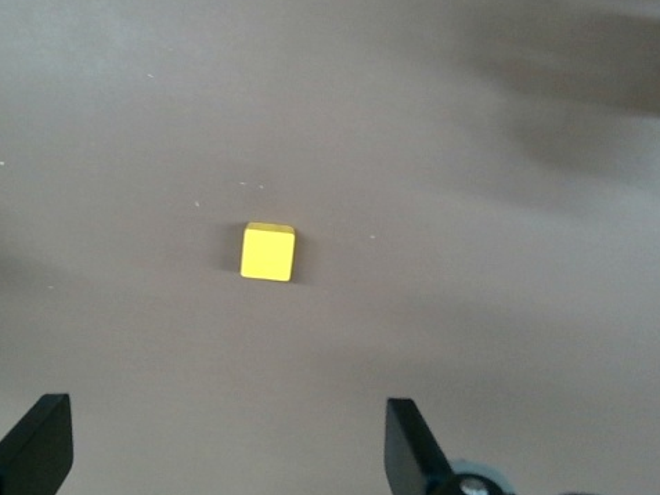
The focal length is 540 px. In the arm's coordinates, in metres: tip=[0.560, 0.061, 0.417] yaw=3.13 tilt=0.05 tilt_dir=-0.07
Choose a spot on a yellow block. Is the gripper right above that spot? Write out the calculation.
Yellow block: pixel (267, 255)
Going straight down, the gripper lands at: (272, 233)
Gap right in the image: about -0.005 m
Gap up in the image: about -0.021 m
Image right, in the arm's axes = (cos(yaw), sin(yaw)) = (cos(3.13), sin(3.13)) = (-1.000, 0.012)
Image up, in the arm's axes = (-sin(yaw), cos(yaw)) = (-0.012, -1.000)
Move = gap right * image right + gap up * image up = -0.005 * (-1.000, 0.012) + (-0.021) * (-0.012, -1.000) = (0.005, 0.021) m
New position = tip + move = (0.560, 0.061) + (0.005, 0.021) = (0.565, 0.082) m
Length of the move = sqrt(0.005^2 + 0.021^2) = 0.022 m
Lined up (within 0.02 m)? 0.022 >= 0.02, so no
